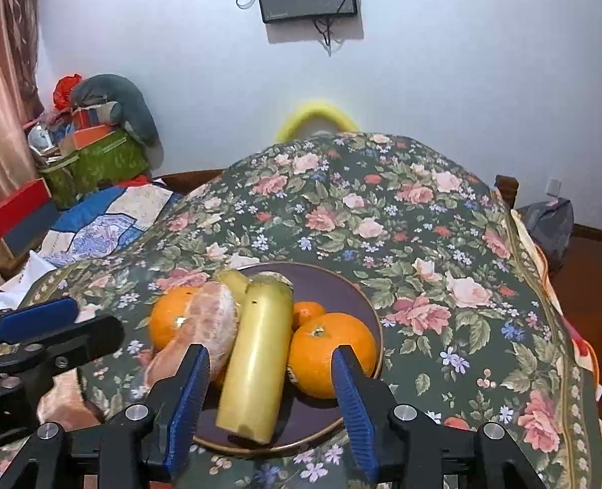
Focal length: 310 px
Work out whether point 215,150 or point 277,293 is the more distant one. -> Point 215,150.
Could you estimate how much farther point 277,126 is from the camera than point 118,394? -> 121.2 cm.
Determine whether point 107,415 is located at a distance greater than 40 cm from the camera. -> No.
what depth is point 88,433 at -> 5.8 cm.
Less than 80 cm from the camera: is that where point 485,58 is? -> No.
Give an estimate of the distance between point 88,433 and point 215,150. -> 163.5 cm.
Quick check: how far is point 277,293 from point 277,126? -> 135.7 cm.
